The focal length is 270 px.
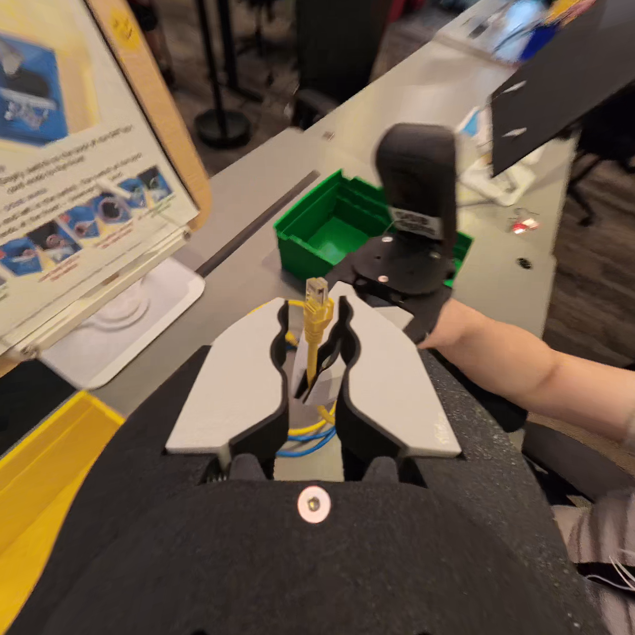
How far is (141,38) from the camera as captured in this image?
25.5 centimetres

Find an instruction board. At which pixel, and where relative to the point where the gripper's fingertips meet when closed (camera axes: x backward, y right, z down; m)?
(68, 172), offset (-0.097, -0.224, -0.123)

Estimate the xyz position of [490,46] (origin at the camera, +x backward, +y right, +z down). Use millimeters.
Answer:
(-1351, 878, -1376)

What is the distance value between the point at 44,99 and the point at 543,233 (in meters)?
0.969

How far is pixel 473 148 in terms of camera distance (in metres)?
0.876

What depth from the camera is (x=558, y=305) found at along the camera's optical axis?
151.7 centimetres

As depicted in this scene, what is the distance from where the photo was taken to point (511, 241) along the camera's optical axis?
0.633 metres

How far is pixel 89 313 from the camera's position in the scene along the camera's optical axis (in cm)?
27.1

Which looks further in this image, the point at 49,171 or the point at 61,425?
the point at 61,425

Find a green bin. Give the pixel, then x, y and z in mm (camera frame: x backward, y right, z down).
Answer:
(329, 233), at (-561, 26, -176)

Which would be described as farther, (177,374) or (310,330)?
(310,330)

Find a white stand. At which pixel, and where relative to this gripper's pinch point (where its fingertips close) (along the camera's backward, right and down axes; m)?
(137,319), offset (-0.270, -0.278, 0.012)

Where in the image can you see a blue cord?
[309,451]

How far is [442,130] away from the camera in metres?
0.135

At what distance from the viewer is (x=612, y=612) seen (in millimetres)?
294

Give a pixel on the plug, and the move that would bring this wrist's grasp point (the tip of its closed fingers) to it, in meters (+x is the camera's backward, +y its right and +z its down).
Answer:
(317,299), offset (0.008, 0.001, -0.001)

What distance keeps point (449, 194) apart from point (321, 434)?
325 mm

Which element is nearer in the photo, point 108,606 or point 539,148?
point 108,606

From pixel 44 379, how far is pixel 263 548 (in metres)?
0.482

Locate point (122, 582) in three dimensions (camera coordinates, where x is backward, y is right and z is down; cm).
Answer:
(-4.0, -2.9, 4.0)

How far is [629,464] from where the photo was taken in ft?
3.757

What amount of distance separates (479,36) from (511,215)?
141.2cm
